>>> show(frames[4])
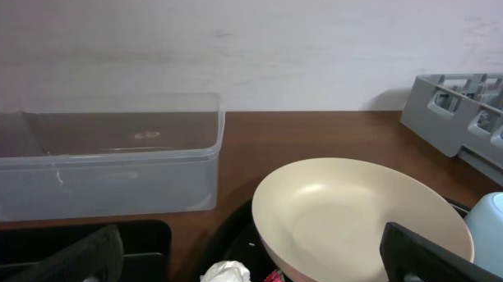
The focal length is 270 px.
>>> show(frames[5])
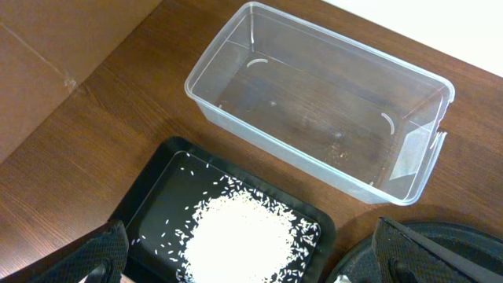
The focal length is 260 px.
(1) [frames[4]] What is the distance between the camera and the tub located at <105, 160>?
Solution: 10.8 inches
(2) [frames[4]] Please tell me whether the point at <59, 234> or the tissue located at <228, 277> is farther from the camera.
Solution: The point at <59, 234>
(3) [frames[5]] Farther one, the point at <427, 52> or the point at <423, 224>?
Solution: The point at <427, 52>
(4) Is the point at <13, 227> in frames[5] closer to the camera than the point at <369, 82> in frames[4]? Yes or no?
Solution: Yes
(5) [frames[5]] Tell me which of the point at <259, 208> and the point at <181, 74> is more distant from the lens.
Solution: The point at <181, 74>
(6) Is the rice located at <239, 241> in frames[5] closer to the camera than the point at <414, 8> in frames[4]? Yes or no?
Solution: Yes
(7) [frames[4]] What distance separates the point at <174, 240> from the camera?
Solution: 12.0 inches
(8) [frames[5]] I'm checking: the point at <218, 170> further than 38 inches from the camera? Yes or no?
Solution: No
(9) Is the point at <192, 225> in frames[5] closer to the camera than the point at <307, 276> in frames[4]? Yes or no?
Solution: No
